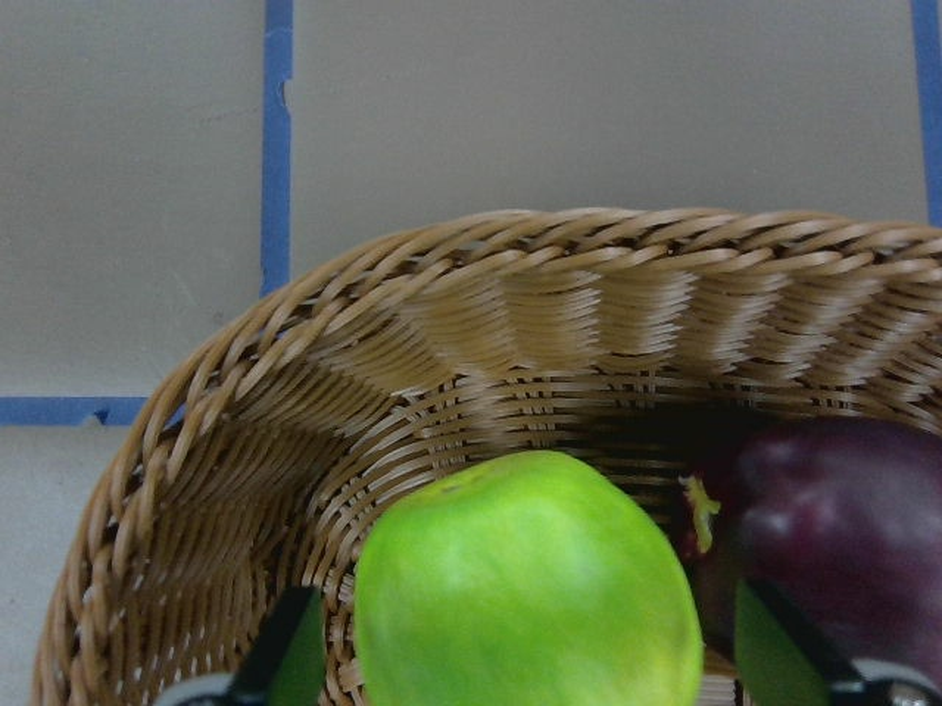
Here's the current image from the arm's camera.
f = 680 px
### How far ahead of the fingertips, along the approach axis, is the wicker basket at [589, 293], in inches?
1.0

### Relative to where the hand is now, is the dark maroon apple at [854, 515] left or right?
right

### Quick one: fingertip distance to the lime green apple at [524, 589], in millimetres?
16

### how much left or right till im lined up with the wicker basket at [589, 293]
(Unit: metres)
right by 0.018

